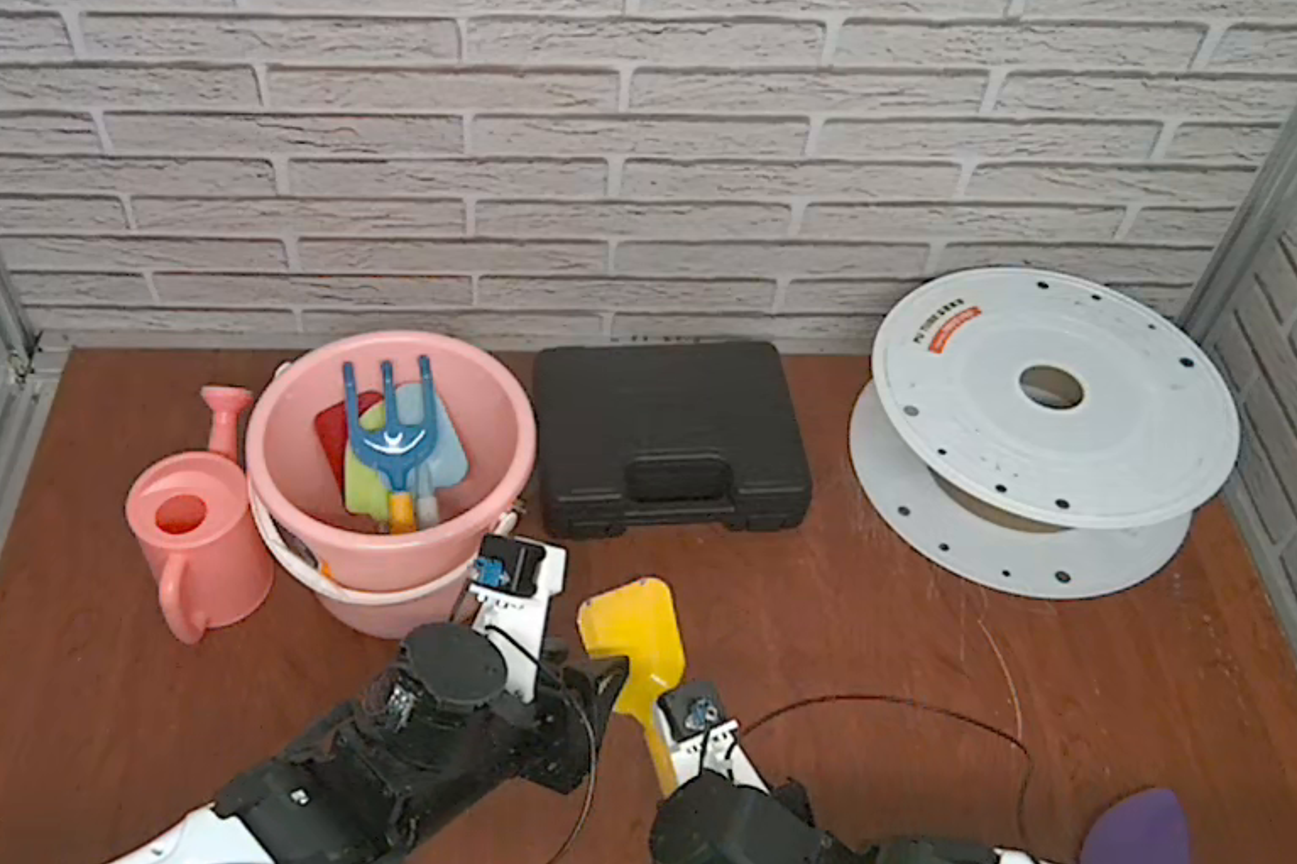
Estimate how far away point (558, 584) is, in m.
0.717
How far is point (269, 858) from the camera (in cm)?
56.8
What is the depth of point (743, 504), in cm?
105.2
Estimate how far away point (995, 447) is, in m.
1.022
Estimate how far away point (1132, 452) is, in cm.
102.7
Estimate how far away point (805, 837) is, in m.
0.617
